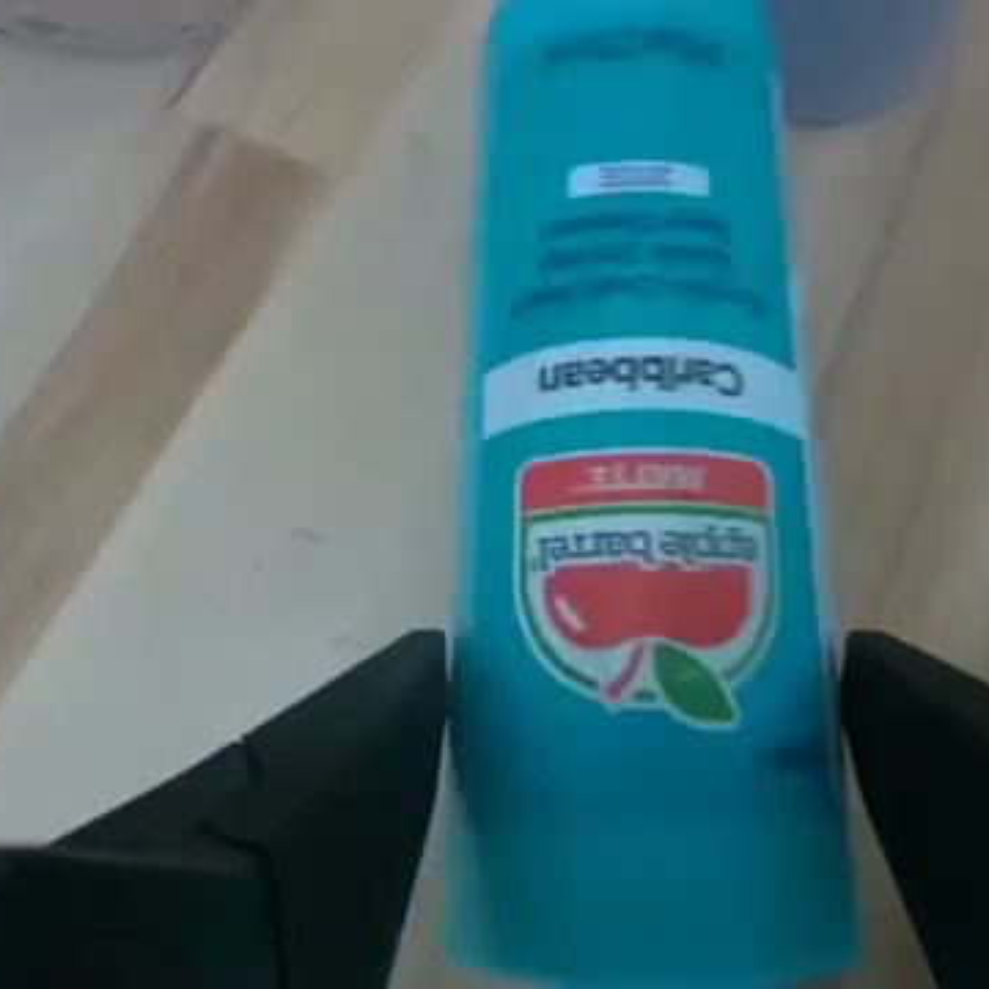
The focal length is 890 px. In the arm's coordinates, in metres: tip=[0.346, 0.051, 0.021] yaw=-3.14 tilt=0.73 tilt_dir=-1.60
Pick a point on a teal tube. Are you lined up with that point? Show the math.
Teal tube: pixel (652, 869)
Going straight down, the gripper lands at: (664, 658)
Error right in the picture: about -0.004 m
Error up in the picture: about -0.024 m
Picture right, in the arm's axes = (cos(yaw), sin(yaw)) = (cos(-3.14), sin(-3.14)) = (-1.000, -0.002)
Picture up, in the arm's axes = (-sin(yaw), cos(yaw)) = (0.002, -1.000)
Move = error right * picture right + error up * picture up = -0.004 * (-1.000, -0.002) + (-0.024) * (0.002, -1.000) = (0.004, 0.024) m
Goal = tip + move = (0.346, 0.051) + (0.004, 0.024) = (0.350, 0.075) m
Length of the move = sqrt(0.004^2 + 0.024^2) = 0.024 m
Lined up (within 0.02 m)? 0.024 >= 0.02, so no
